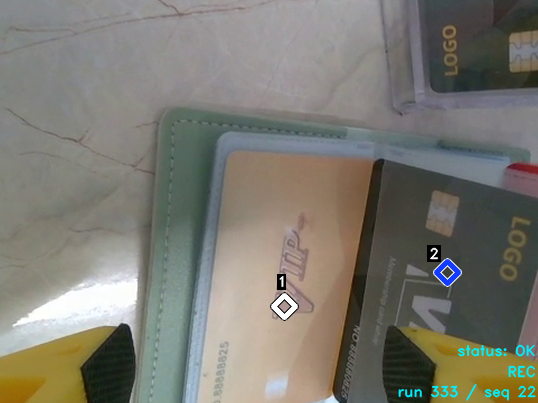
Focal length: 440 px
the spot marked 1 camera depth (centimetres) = 13.4
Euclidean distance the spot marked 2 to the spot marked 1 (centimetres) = 4.7
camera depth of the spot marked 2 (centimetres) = 12.2
